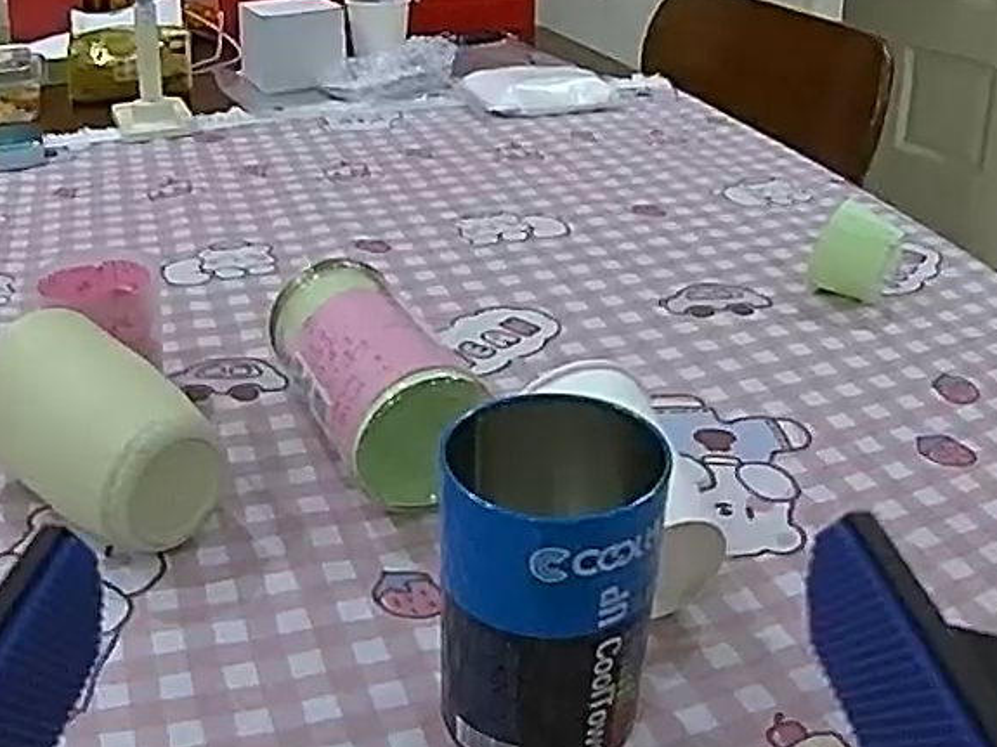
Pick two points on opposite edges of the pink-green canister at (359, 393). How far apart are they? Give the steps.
Real size ≈ 6.2 cm
Edges: (322, 431), (424, 329)
Apparent size = √((424 − 322)² + (431 − 329)²) = 144 px
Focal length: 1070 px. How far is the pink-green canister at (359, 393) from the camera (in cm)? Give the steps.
Depth = focal length × real size / apparent size = 1070 × 6.2 / 144 = 46.1 cm
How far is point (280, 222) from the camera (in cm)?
76.7
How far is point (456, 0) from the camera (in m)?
1.364
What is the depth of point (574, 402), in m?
0.321
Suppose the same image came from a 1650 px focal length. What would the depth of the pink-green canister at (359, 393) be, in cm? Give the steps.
Depth = focal length × real size / apparent size = 1650 × 6.2 / 144 = 71.0 cm
